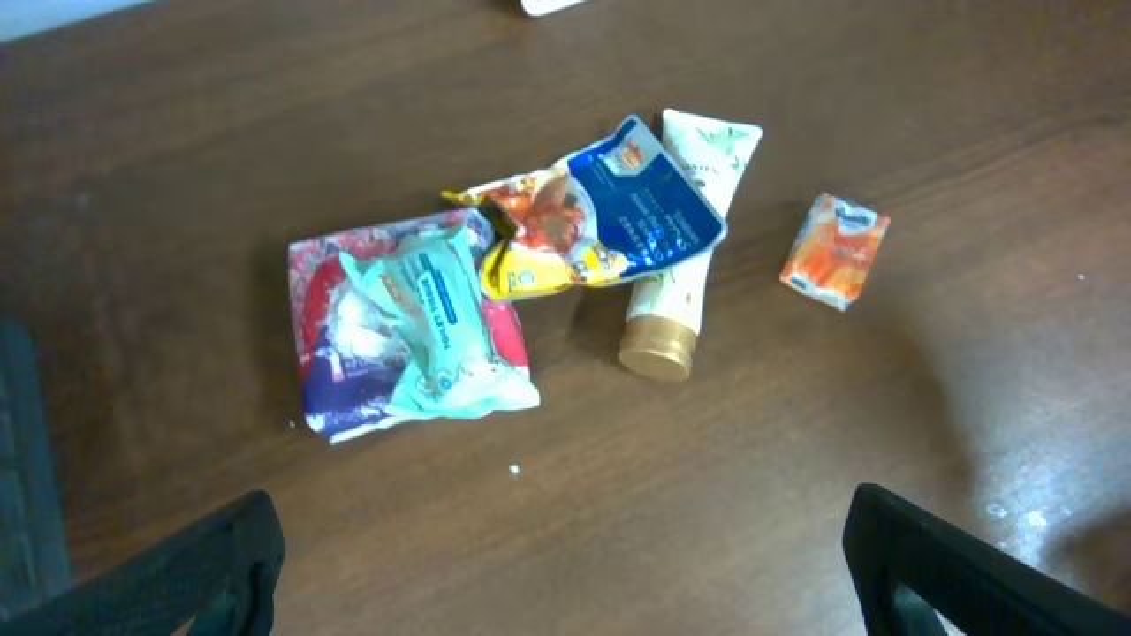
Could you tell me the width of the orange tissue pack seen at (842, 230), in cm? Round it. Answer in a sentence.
The width across the orange tissue pack seen at (842, 230) works out to 5cm.
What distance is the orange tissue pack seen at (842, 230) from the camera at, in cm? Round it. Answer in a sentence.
From the viewpoint of this photo, the orange tissue pack seen at (842, 230) is 41cm away.
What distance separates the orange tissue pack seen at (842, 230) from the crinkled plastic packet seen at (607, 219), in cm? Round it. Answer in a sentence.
Between the orange tissue pack seen at (842, 230) and the crinkled plastic packet seen at (607, 219), the distance is 17cm.
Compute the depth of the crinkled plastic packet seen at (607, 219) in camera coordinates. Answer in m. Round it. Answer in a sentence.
The range from the camera to the crinkled plastic packet seen at (607, 219) is 0.39m.
